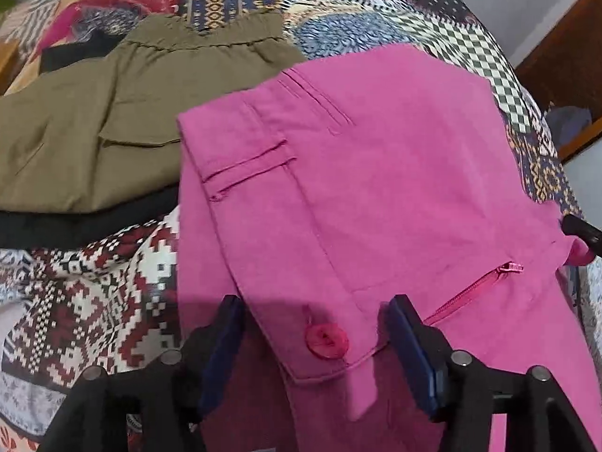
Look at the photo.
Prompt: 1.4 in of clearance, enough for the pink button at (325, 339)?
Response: Yes

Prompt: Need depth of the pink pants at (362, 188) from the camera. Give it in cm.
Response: Maybe 15 cm.

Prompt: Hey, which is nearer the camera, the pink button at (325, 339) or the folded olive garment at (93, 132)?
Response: The nearer one is the pink button.

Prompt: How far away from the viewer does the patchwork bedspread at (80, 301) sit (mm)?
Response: Depth: 160 mm.

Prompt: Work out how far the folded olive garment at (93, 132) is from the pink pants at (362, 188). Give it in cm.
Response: Close to 20 cm.

